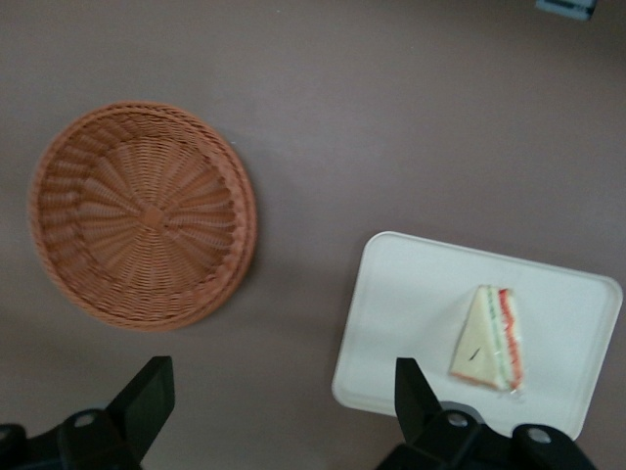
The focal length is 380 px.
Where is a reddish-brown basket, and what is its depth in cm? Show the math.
Position in the image: (142, 210)
Endpoints: (51, 145), (235, 287)
Span in the image = sqrt((235 - 51)^2 + (287 - 145)^2) = 232 px
Actual span: about 28.9 cm
Depth = focal length * actual span / span in the image = 380 * 28.9 / 232 = 47.3 cm
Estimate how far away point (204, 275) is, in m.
0.529
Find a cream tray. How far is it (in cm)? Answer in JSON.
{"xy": [411, 305], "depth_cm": 54.6}
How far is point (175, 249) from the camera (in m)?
0.525
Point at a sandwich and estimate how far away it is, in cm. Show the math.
Position in the image: (489, 337)
Endpoints: (463, 329), (521, 345)
Span in the image = sqrt((521 - 463)^2 + (345 - 329)^2) = 60 px
Actual span: about 7.9 cm
Depth = focal length * actual span / span in the image = 380 * 7.9 / 60 = 50.0 cm
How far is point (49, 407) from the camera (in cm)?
56.9
